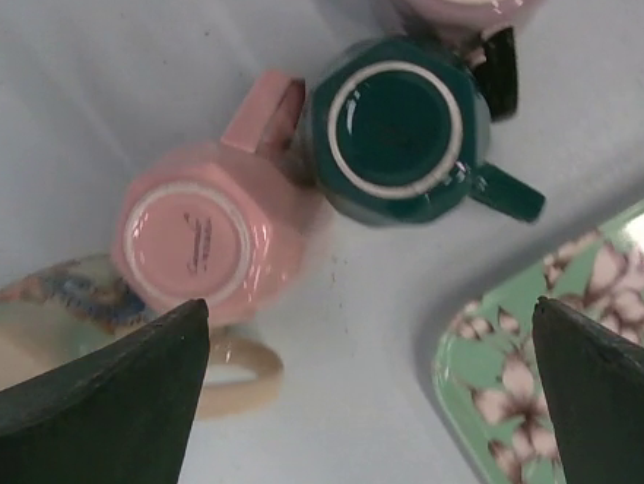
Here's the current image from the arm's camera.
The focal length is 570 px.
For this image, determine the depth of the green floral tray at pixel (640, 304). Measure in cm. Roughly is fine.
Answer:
About 30 centimeters
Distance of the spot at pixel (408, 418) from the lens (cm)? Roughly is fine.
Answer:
About 33 centimeters
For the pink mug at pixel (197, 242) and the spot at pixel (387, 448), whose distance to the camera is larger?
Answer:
The spot at pixel (387, 448)
